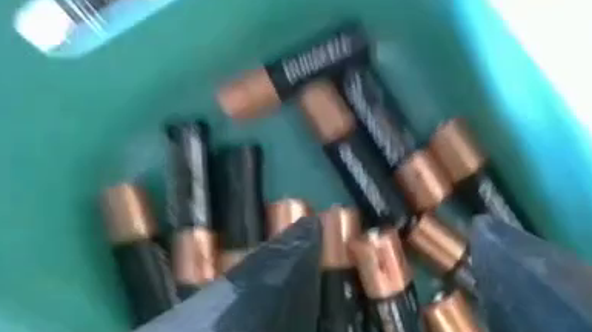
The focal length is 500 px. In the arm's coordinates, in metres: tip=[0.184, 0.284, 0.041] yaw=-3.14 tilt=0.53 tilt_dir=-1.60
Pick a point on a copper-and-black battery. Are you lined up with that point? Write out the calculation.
Copper-and-black battery: pixel (374, 249)
Going straight down, the gripper lands at: (393, 241)
Gap right in the image ~ -0.005 m
Gap up in the image ~ -0.003 m
Image right, in the arm's axes = (cos(yaw), sin(yaw)) = (cos(-3.14), sin(-3.14)) = (-1.000, -0.002)
Image up, in the arm's axes = (-sin(yaw), cos(yaw)) = (0.002, -1.000)
Move = gap right * image right + gap up * image up = -0.005 * (-1.000, -0.002) + (-0.003) * (0.002, -1.000) = (0.005, 0.003) m
Goal = tip + move = (0.184, 0.284) + (0.005, 0.003) = (0.189, 0.287) m
Length of the move = sqrt(0.005**2 + 0.003**2) = 0.006 m
Lined up (within 0.02 m)? 0.006 < 0.02, so yes
